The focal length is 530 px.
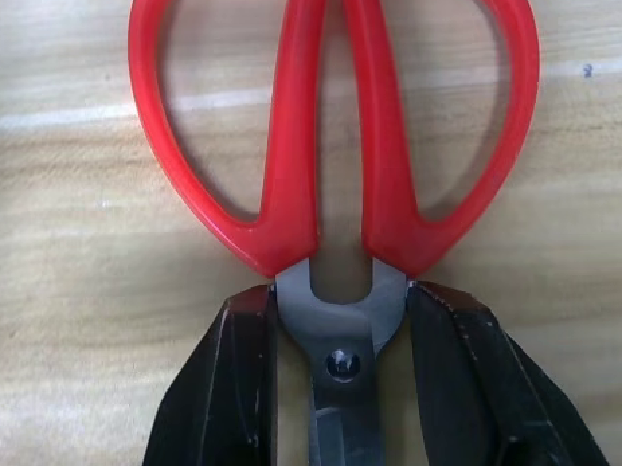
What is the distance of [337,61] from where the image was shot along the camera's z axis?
0.381 feet

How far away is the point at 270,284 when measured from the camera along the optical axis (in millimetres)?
106

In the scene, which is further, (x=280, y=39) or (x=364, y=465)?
(x=280, y=39)

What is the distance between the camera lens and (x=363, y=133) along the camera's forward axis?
11.5 centimetres

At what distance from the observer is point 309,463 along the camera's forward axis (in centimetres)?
9.6

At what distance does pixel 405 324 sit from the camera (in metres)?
0.11

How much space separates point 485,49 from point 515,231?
0.04 metres

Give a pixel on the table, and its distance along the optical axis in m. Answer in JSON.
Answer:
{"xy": [621, 160], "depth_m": 0.118}

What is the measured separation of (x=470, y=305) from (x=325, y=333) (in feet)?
0.09

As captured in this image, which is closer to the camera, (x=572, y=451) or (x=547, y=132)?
(x=572, y=451)

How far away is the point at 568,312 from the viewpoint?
109 millimetres

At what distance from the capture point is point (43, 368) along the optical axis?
102mm

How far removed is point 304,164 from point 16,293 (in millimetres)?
64

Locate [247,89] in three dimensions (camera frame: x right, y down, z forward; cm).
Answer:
(-1.4, -3.1, 11.7)

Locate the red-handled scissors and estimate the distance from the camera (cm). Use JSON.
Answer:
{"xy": [333, 133], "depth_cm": 11.2}

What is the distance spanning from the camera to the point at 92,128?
115 mm

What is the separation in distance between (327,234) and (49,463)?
71 mm

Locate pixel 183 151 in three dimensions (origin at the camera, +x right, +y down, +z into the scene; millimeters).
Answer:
(-27, -17, 114)
